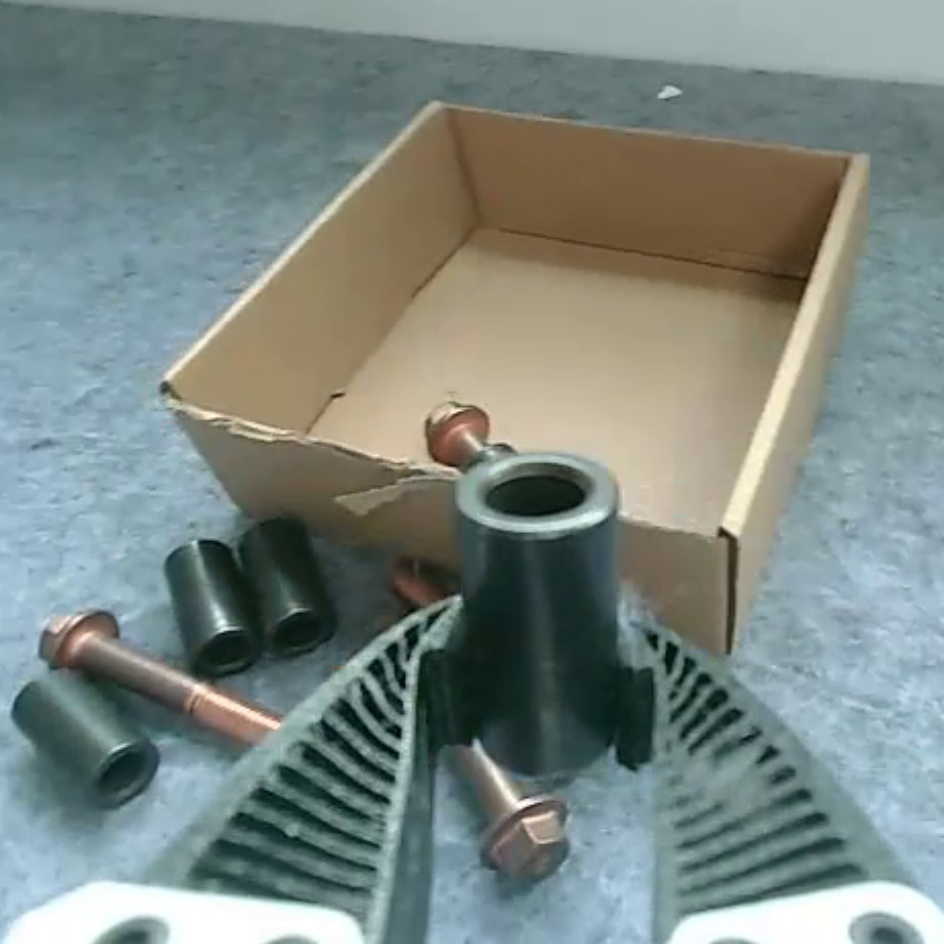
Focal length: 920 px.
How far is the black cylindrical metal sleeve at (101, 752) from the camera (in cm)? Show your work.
True size ≈ 3.8 cm
Opposite edges: (31, 682), (141, 792)
Apparent size = √((141 - 31)² + (792 - 682)²) = 156 px
Distance from the camera = focal length · true size / apparent size = 920 · 3.8 / 156 = 22.4 cm
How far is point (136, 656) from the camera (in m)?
0.230
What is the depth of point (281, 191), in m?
0.397
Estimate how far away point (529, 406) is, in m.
0.292
